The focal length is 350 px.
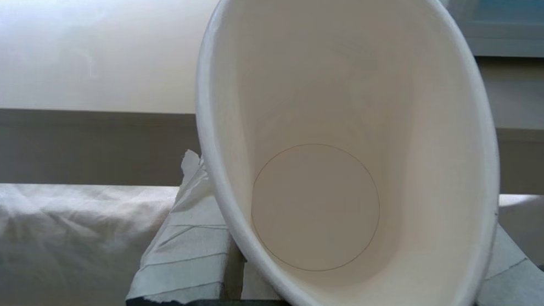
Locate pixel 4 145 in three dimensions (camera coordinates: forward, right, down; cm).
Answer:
(33.8, -24.4, -0.7)

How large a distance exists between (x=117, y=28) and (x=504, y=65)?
0.45 meters

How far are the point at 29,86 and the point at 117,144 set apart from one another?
0.09 m

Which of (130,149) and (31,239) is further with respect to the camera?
(31,239)

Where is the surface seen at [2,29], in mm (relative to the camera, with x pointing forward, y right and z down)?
(415, -302, -138)

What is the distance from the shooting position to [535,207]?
0.58 m

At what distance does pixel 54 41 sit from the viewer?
15.66 inches

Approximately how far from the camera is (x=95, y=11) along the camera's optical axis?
464mm

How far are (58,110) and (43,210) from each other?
1.329 feet

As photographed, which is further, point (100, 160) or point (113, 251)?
point (113, 251)

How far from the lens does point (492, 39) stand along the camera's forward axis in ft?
1.19

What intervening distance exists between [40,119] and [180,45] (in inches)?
6.22

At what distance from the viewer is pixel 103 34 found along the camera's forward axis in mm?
413

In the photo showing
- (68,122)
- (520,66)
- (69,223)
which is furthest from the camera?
(69,223)

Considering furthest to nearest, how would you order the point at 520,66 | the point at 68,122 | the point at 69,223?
1. the point at 69,223
2. the point at 520,66
3. the point at 68,122

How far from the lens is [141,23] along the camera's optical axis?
439 millimetres

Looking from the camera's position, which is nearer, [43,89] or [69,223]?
[43,89]

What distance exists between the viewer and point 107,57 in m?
0.37

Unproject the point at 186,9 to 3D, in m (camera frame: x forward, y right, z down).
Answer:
(0.477, -0.112, -0.191)

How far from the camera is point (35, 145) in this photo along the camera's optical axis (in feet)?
1.10

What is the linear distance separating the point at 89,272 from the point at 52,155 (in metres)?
0.39

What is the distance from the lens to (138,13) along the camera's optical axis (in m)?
0.46

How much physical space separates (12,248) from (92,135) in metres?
0.47
